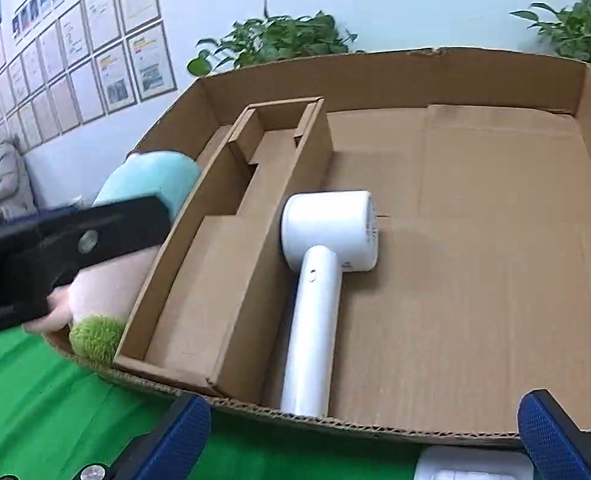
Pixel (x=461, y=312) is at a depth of 23.1 centimetres.
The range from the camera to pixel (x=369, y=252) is 25.1 centimetres.
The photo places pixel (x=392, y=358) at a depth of 22.6 centimetres.
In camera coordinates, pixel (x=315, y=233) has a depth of 25.5 centimetres.
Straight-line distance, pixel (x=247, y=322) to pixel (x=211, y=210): 11.7 centimetres.
